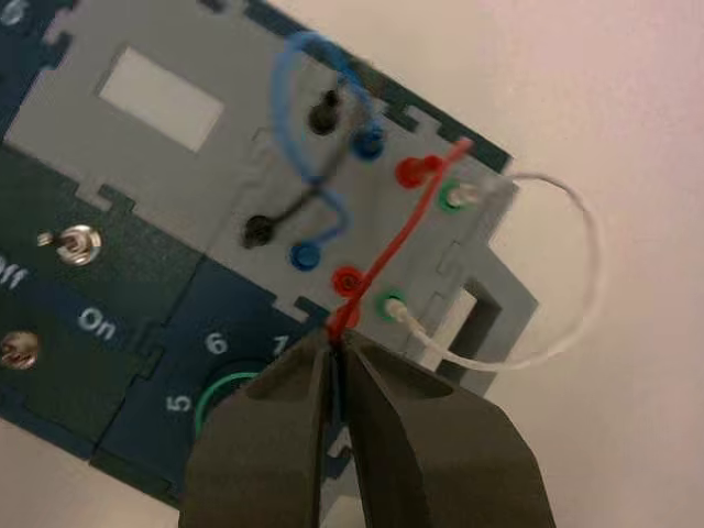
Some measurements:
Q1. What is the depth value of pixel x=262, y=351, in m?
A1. Looks like 0.21 m.

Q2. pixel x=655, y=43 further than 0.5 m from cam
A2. no

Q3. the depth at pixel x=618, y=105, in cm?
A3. The depth is 32 cm.

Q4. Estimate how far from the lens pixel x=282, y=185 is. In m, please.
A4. Roughly 0.21 m.

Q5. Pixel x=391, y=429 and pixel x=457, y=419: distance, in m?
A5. I get 0.01 m.

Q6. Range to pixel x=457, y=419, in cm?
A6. About 8 cm from the camera.

